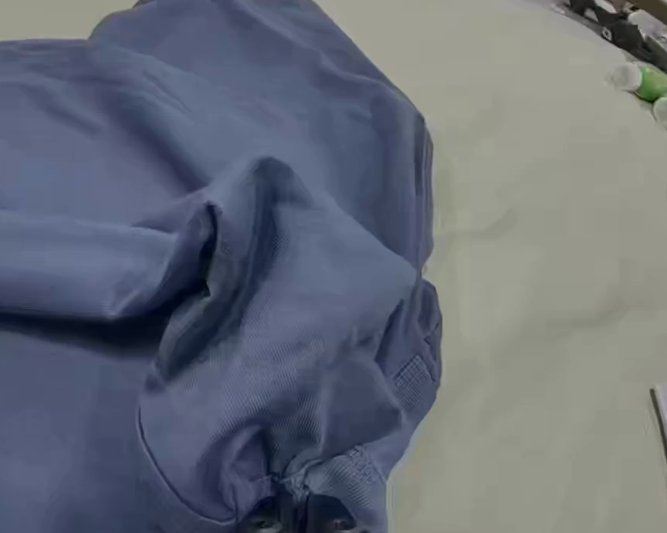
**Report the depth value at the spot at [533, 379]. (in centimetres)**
14.6

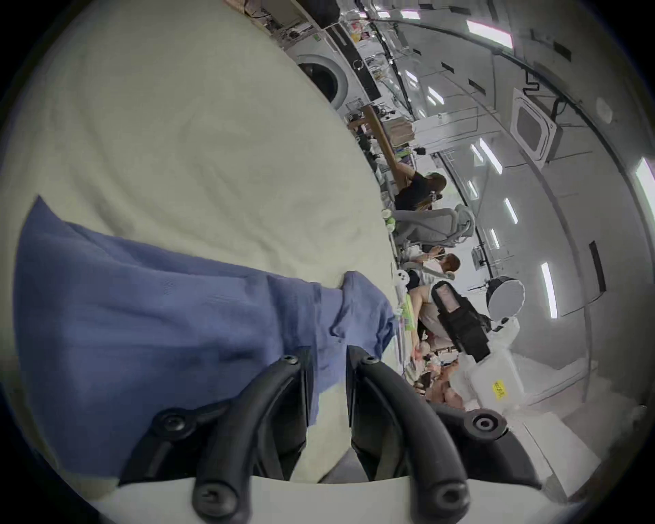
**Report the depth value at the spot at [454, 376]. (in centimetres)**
20.6

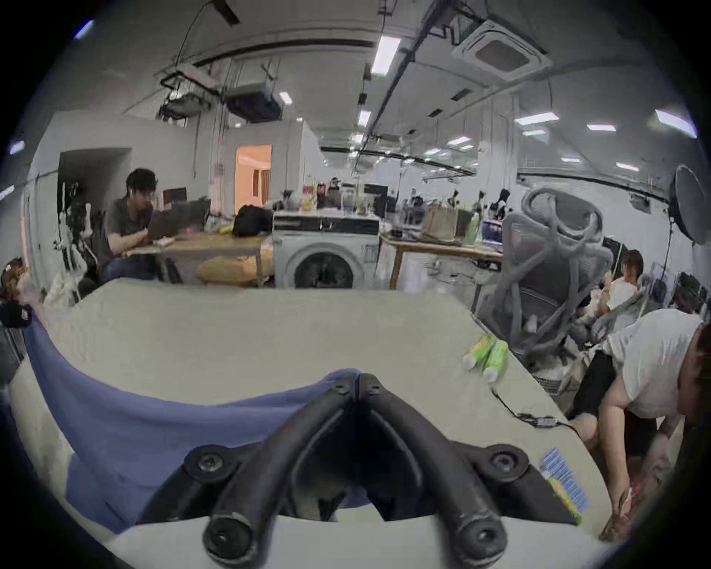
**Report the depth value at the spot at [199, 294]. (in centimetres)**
74.6

